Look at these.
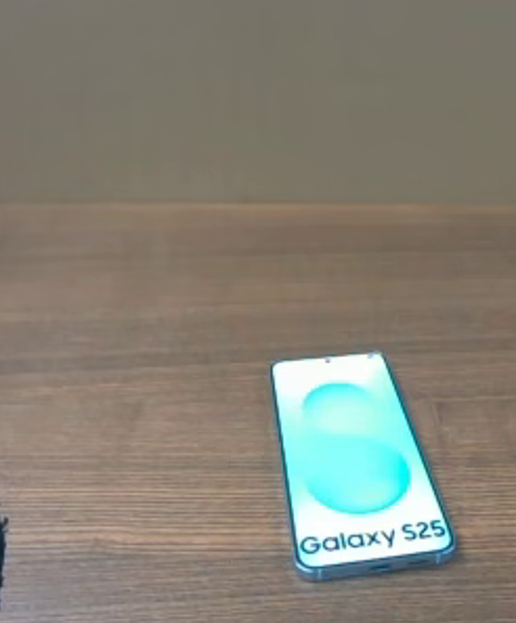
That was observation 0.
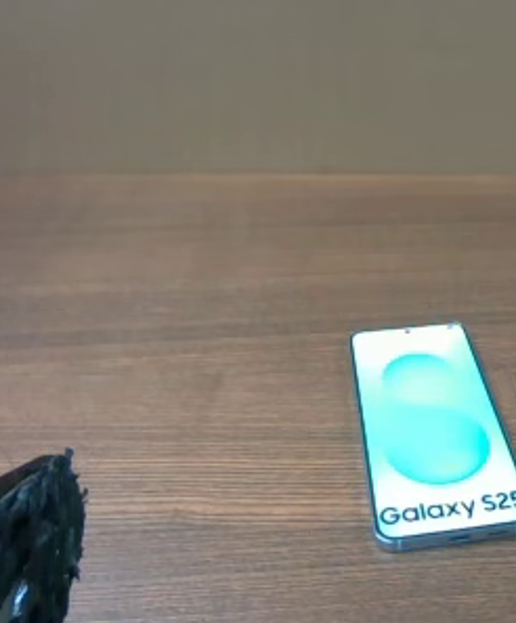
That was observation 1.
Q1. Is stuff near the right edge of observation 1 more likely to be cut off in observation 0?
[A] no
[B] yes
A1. A

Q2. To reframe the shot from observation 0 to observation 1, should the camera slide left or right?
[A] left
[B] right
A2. A

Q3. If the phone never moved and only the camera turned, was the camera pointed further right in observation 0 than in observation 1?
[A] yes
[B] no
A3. A

